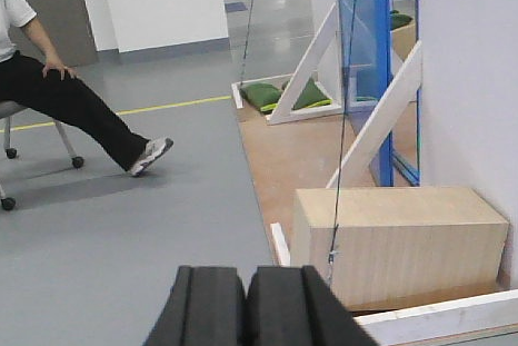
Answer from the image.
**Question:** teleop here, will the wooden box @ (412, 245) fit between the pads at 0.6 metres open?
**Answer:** yes

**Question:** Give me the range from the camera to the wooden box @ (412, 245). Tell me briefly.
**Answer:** Approximately 1.32 metres.

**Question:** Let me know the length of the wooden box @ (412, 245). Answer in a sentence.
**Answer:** I'd guess 0.51 metres.

